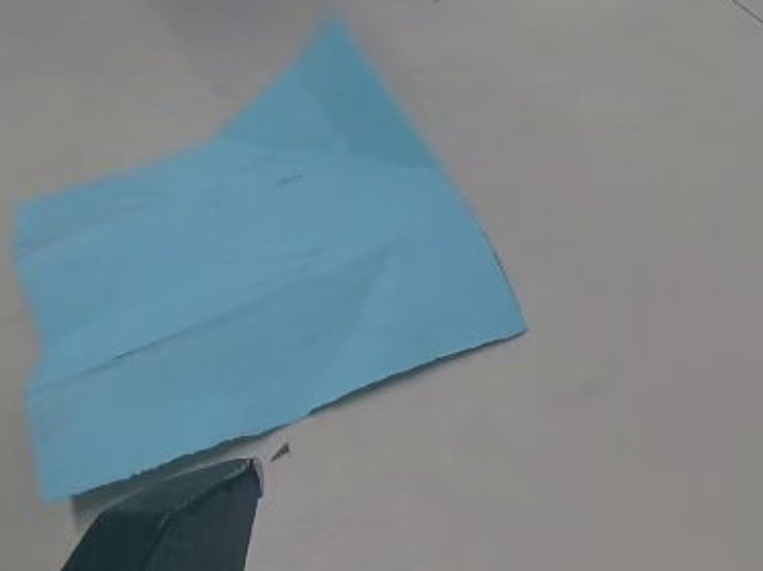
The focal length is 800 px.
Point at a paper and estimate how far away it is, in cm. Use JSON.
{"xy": [223, 285], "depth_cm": 23.2}
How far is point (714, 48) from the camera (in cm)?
26.5
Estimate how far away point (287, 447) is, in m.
0.21
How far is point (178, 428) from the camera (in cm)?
21.0
